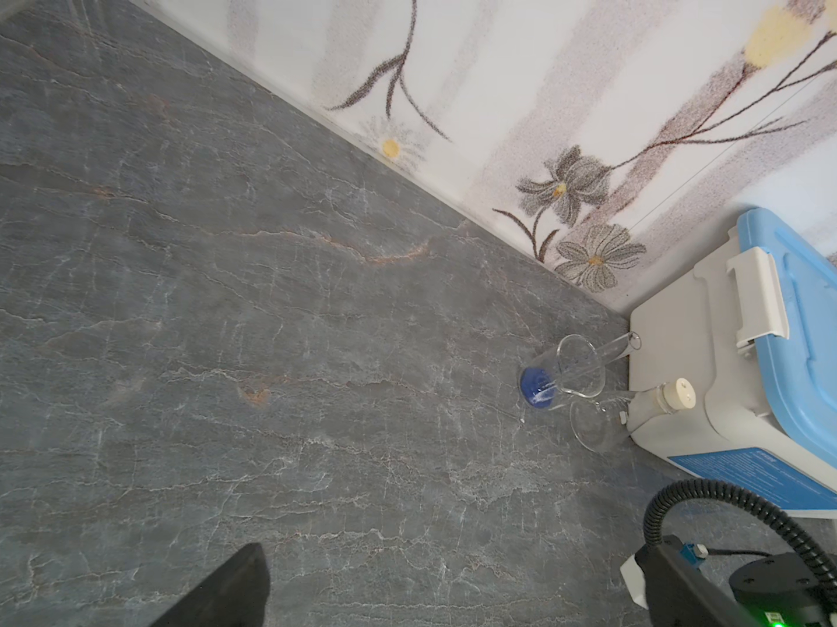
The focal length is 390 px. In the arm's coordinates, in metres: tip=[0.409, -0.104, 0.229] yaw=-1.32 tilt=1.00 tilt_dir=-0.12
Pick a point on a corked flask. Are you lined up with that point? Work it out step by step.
Corked flask: pixel (663, 399)
Where the gripper would land if lowered straight down: (297, 551)
Gap right in the picture ~ 0.278 m
Gap up in the picture ~ 0.113 m
Picture right, in the arm's axes = (cos(yaw), sin(yaw)) = (cos(-1.32), sin(-1.32)) = (0.248, -0.969)
Picture up, in the arm's axes = (-sin(yaw), cos(yaw)) = (0.969, 0.248)
Move = gap right * picture right + gap up * picture up = 0.278 * (0.248, -0.969) + 0.113 * (0.969, 0.248) = (0.178, -0.241) m
Target = tip + move = (0.409, -0.104) + (0.178, -0.241) = (0.587, -0.345) m
Length of the move = sqrt(0.178**2 + (-0.241)**2) = 0.300 m
Lined up (within 0.02 m)? 0.300 >= 0.02, so no
